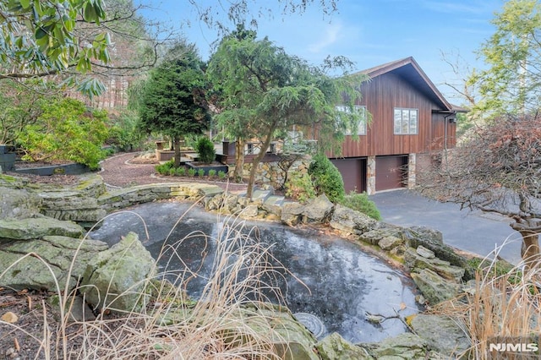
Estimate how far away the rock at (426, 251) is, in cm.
459.8
